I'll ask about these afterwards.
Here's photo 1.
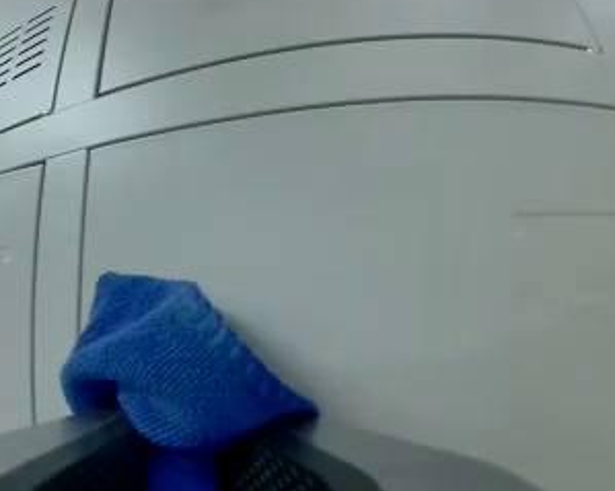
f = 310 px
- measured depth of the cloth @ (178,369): 7.3 centimeters
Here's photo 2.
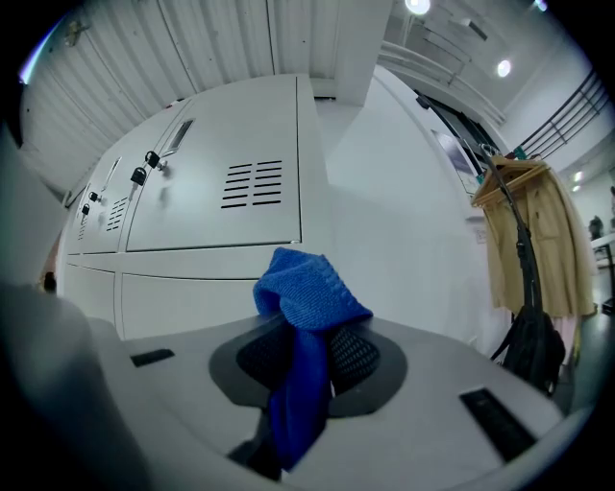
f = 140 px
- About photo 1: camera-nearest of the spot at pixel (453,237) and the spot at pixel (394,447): the spot at pixel (394,447)
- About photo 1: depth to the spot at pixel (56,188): 11.8 centimeters
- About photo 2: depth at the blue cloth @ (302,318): 7.8 centimeters
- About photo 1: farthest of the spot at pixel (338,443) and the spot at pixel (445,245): the spot at pixel (445,245)
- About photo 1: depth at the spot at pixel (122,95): 12.5 centimeters
